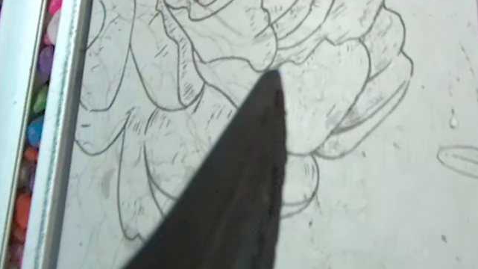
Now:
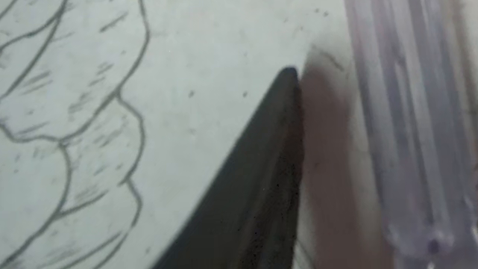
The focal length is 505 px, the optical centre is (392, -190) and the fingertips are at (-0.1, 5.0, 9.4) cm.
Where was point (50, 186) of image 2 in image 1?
[360, 65]
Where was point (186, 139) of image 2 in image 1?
[428, 20]
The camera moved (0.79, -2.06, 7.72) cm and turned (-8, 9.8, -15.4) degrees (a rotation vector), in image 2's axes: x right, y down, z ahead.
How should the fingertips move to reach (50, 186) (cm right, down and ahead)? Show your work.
Same point in image 1: (360, 65)
Lens distortion: small
Corrected for the turn = (360, 65) rotated by (8, -9.8, 15.4) degrees = (220, -39)
Shift in y = -39 - 186 = -225 px
Pixels from centre = -39 - (-190) = 151 px
Depth = (focal length * move down - pixels from centre * move ahead) / shift = (505 * (-2.06) - 151 * 7.72) / (-225) = (-1040.3 - 1165.72) / (-225) = -2206.02 / (-225) = 9.8 cm
Right of the camera ~ -6.7 cm
Down from the camera ~ 6.9 cm
From the fingertips = (right, down, depth) - fingertips = (-6.7, 6.9, 9.8) - (-0.1, 5.0, 9.4) = (-6.6, 1.9, 0.4) cm
Between the fingers? no
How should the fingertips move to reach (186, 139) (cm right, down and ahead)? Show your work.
Same point in image 1: (428, 20)
Lens distortion: small
Corrected for the turn = (428, 20) rotated by (8, -9.8, 15.4) degrees = (297, -66)
Shift in y = -66 - 139 = -205 px
Pixels from centre = -66 - (-190) = 124 px
Depth = (focal length * move down - pixels from centre * move ahead) / shift = (505 * (-2.06) - 124 * 7.72) / (-205) = (-1040.3 - 957.28) / (-205) = -1997.58 / (-205) = 9.7 cm
Right of the camera ~ -4.0 cm
Down from the camera ~ 6.0 cm
From the fingertips = (right, down, depth) - fingertips = (-4.0, 6.0, 9.7) - (-0.1, 5.0, 9.4) = (-3.9, 1.0, 0.3) cm
Between the fingers? maybe
